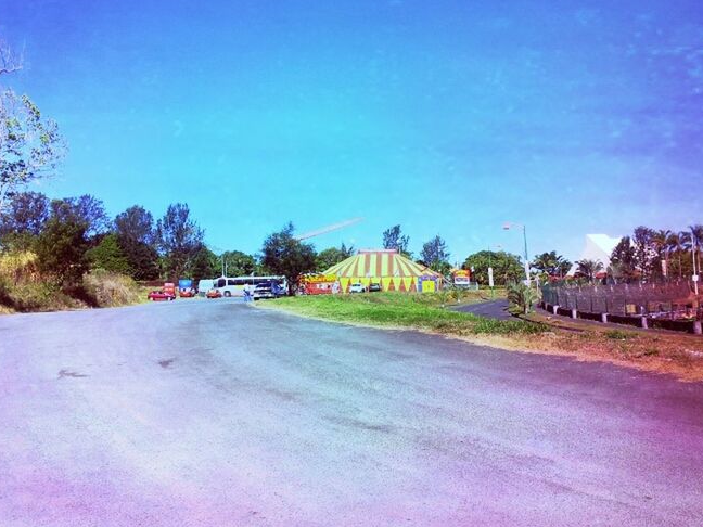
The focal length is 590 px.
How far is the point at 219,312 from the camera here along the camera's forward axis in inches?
965

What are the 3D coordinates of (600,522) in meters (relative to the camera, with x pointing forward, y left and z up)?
(4.05, -1.70, -1.77)

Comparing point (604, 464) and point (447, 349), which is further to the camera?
point (447, 349)

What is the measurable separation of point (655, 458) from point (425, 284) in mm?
73224

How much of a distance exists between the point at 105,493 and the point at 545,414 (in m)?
4.70

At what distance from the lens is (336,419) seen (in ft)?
22.4

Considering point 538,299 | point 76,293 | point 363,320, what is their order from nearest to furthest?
1. point 363,320
2. point 76,293
3. point 538,299

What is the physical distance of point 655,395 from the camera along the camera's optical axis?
25.1 feet

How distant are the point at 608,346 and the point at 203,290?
63.9 m

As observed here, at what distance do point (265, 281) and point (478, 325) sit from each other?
40.9 meters

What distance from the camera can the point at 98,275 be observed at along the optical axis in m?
38.5

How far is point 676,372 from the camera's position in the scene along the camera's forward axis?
359 inches

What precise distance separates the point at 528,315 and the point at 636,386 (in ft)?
96.0

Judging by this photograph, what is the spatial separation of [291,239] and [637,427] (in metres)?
45.6

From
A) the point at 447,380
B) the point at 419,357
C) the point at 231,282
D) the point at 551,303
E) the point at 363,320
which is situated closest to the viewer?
the point at 447,380

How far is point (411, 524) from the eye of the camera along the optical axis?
4107 mm

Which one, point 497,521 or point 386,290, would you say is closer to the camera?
point 497,521

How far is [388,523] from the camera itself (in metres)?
4.12

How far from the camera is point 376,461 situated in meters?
5.37

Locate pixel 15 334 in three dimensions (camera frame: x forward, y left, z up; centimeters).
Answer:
(1464, 845, -179)

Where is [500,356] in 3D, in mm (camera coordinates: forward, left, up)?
(11116, -2812, -1750)

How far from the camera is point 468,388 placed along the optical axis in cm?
831

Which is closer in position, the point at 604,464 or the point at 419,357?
the point at 604,464
